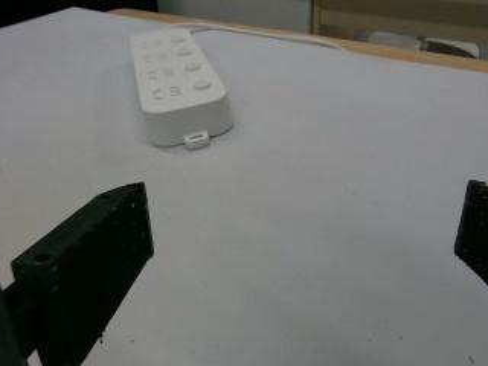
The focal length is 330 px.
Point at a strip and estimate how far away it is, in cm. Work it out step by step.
Pixel: (174, 80)
Edges: (139, 94), (216, 74)
Apparent size = sqrt((216 - 139)^2 + (94 - 74)^2) = 80 px
Real size: about 6.6 cm
Depth = focal length * real size / apparent size = 330 * 6.6 / 80 = 27.2 cm
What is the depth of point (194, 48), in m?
0.34
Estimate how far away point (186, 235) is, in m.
0.19
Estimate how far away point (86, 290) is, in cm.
6.7
